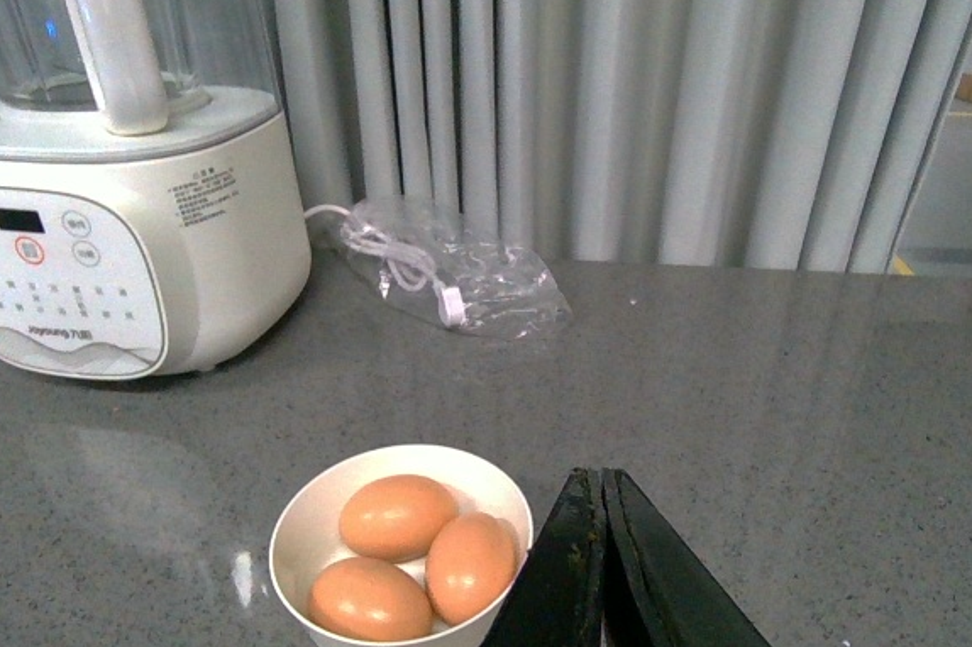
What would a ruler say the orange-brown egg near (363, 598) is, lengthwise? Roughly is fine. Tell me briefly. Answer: Looks like 5 centimetres.
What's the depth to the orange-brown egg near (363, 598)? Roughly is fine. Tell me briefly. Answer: The camera is 28 centimetres from the orange-brown egg near (363, 598).
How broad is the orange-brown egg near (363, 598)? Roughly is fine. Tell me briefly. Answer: 3 centimetres or so.
